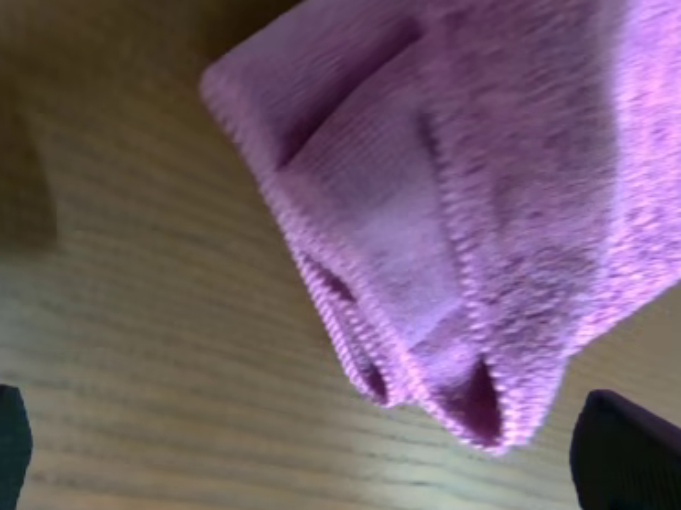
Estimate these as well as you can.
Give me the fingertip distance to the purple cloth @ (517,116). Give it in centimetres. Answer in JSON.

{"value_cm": 7.1}

